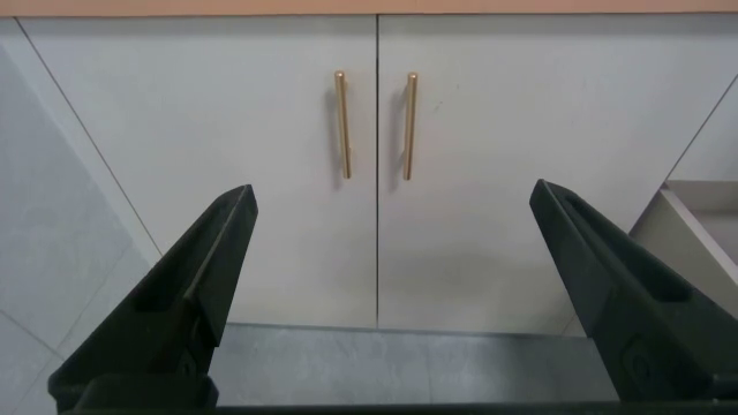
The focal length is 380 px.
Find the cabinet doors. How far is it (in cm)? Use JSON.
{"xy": [384, 232], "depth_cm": 61.5}
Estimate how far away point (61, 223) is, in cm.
51.0
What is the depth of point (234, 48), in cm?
41.0
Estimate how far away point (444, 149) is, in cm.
49.7
